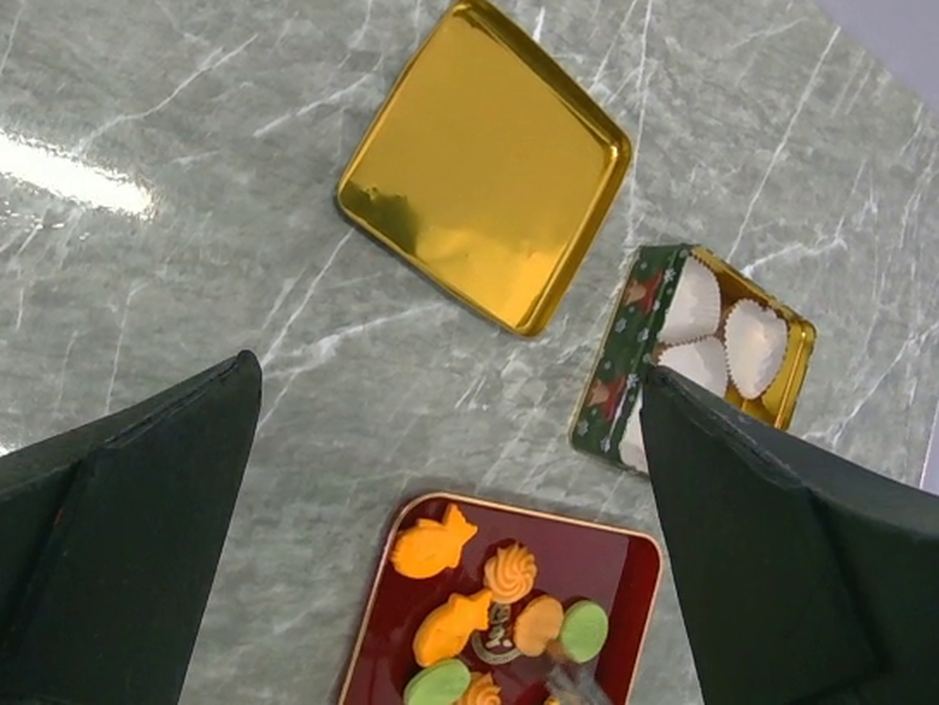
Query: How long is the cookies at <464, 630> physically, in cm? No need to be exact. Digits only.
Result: 6
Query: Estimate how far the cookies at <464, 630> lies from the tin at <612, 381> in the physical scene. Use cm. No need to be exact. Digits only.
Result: 20
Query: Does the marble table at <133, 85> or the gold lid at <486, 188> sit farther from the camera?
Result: gold lid
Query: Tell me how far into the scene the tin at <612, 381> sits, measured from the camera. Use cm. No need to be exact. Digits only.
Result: 49
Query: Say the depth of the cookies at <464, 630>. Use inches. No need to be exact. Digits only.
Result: 18
